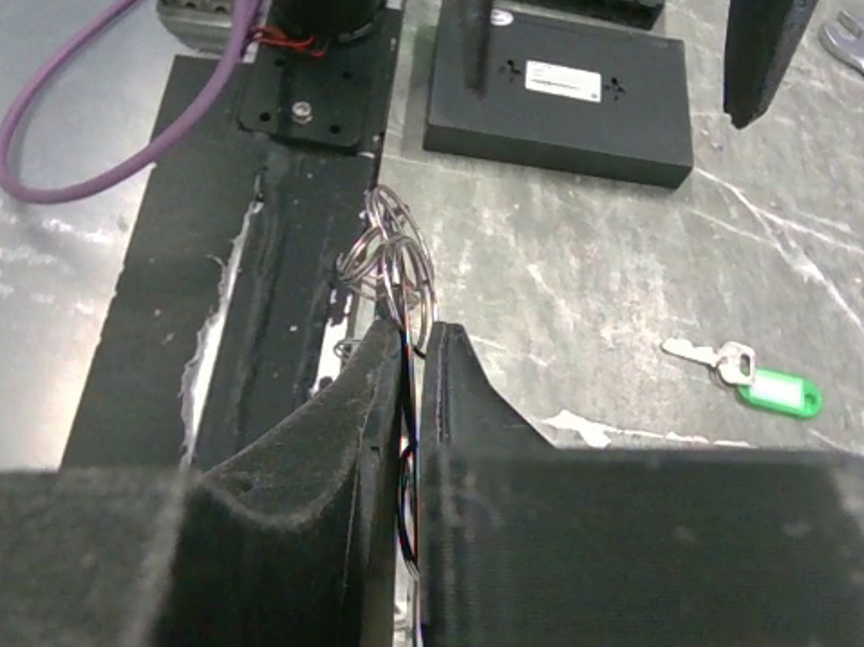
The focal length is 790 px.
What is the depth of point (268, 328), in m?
0.396
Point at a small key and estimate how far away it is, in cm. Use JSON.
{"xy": [729, 360], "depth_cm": 42.9}
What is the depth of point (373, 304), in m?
0.412
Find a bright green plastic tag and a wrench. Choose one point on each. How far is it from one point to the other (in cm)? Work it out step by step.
Bright green plastic tag: pixel (781, 393), depth ≈ 42.3 cm
Wrench: pixel (852, 40), depth ≈ 55.9 cm
Offset across the image ≈ 25.1 cm
Depth offset = 55.9 - 42.3 = 13.6 cm
Straight-line distance = √(offset across the image² + depth offset²) = √(25.1² + 13.6²) = 28.5 cm
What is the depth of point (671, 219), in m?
0.468
